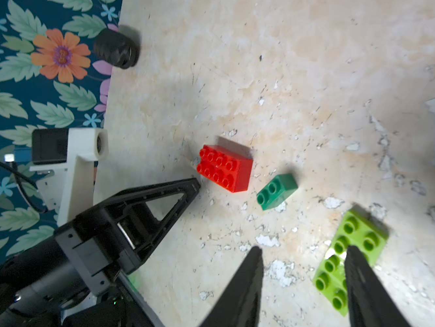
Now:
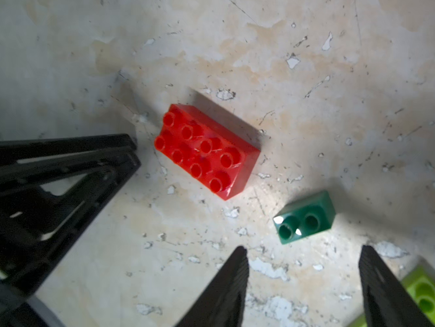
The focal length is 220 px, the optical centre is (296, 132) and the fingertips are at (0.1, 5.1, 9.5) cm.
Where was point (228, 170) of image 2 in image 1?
[231, 172]
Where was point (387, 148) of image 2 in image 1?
[317, 134]
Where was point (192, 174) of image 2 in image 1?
[214, 180]
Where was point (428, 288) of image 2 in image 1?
[352, 219]
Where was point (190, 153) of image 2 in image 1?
[213, 169]
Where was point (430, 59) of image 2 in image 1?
[327, 72]
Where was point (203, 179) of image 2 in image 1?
[220, 182]
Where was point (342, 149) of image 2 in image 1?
[294, 143]
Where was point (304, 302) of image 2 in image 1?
[291, 260]
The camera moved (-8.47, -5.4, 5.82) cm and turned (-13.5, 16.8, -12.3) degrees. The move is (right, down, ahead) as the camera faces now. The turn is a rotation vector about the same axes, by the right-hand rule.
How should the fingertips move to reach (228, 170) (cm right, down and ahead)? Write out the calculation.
Same point in image 1: (231, 172)
Lens distortion: small
Corrected for the turn = (231, 172) rotated by (13.5, -16.8, 12.3) degrees = (150, 97)
Disparity in x = 150 − 228 = -78 px
Pixels from centre = 150 − 296 = -146 px
Depth = (focal length × move right − pixels from centre × move ahead) / disparity = (220 × (-8.47) − (-146) × 5.82) / (-78) = (-1863.4 − (-849.72)) / (-78) = -1013.68 / (-78) = 13.0 cm
Right of the camera = (x − centre x) × depth / focal length = (228 − 296) × 13.0 / 220 = -4.0 cm
Down from the camera = (y − centre y) × depth / focal length = (170 − 132) × 13.0 / 220 = 2.2 cm
From the fingertips = (right, down, depth) − fingertips = (-4.0, 2.2, 13.0) − (0.1, 5.1, 9.5) = (-4.1, -2.9, 3.5) cm
Between the fingers? no
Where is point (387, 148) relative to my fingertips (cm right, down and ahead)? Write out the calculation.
Same point in image 1: (317, 134)
Lens distortion: small
Corrected for the turn = (317, 134) rotated by (13.5, -16.8, 12.3) degrees = (257, 78)
Disparity in x = 257 − 387 = -130 px
Pixels from centre = 257 − 296 = -39 px
Depth = (focal length × move right − pixels from centre × move ahead) / disparity = (220 × (-8.47) − (-39) × 5.82) / (-130) = (-1863.4 − (-226.98)) / (-130) = -1636.42 / (-130) = 12.6 cm
Right of the camera = (x − centre x) × depth / focal length = (387 − 296) × 12.6 / 220 = 5.2 cm
Down from the camera = (y − centre y) × depth / focal length = (148 − 132) × 12.6 / 220 = 0.9 cm
From the fingertips = (right, down, depth) − fingertips = (5.2, 0.9, 12.6) − (0.1, 5.1, 9.5) = (5.1, -4.2, 3.1) cm
Between the fingers? no
